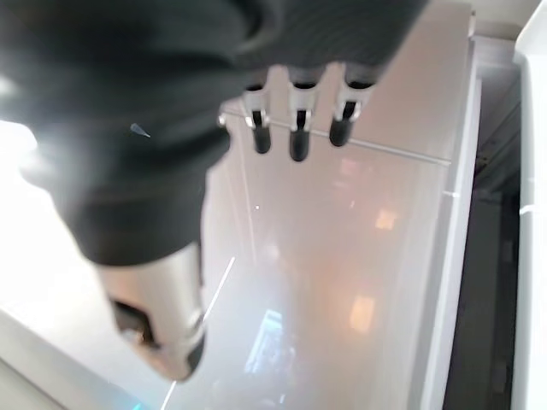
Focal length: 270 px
Depth check: is the spot at [125, 309] in front of the spot at [296, 94] from the camera's point of view? Answer: yes
If you measured from the camera, how much farther would the spot at [204, 252] be than the spot at [71, 207]? Answer: 313 millimeters
Which object, the spot at [193, 216] or the spot at [44, 35], has more distance to the camera? Answer: the spot at [193, 216]
